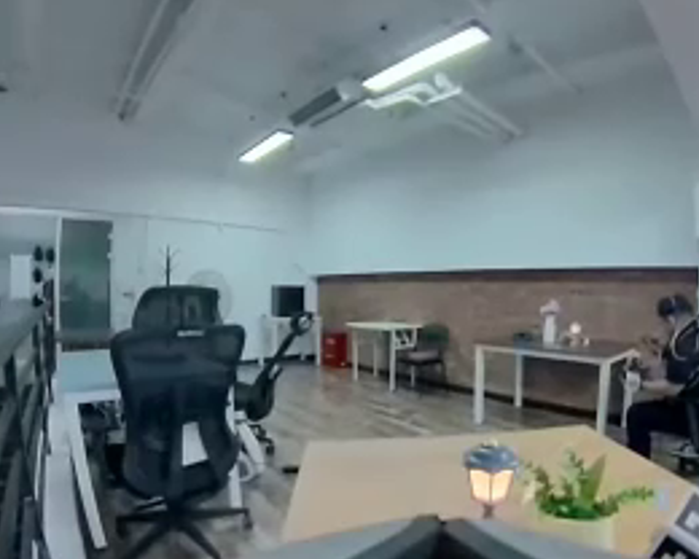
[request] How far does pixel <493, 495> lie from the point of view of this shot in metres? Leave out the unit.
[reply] 0.46
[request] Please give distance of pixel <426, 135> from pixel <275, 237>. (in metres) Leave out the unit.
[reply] 2.92
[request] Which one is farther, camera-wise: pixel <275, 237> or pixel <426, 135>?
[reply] pixel <275, 237>
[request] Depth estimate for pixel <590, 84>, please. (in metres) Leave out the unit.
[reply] 3.06
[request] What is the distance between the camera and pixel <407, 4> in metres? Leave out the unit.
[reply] 2.78
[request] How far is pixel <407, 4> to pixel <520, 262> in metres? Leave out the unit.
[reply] 2.46
